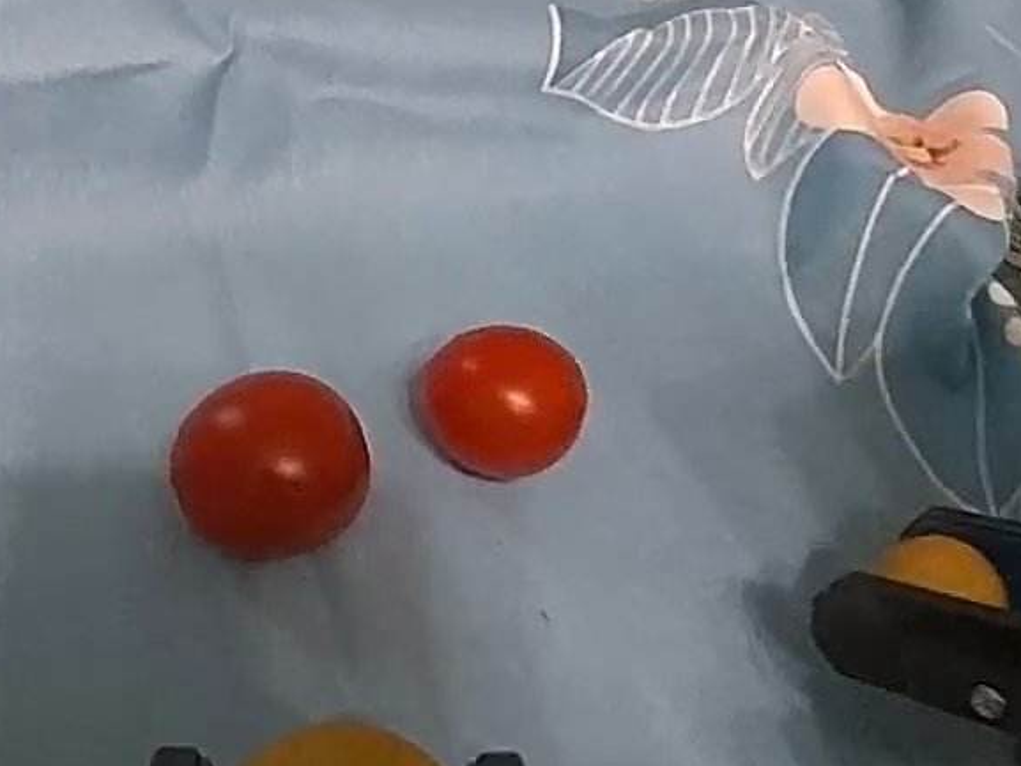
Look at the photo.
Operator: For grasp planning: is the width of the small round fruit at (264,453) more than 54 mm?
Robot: no
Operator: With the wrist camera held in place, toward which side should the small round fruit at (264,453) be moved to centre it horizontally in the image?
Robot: right
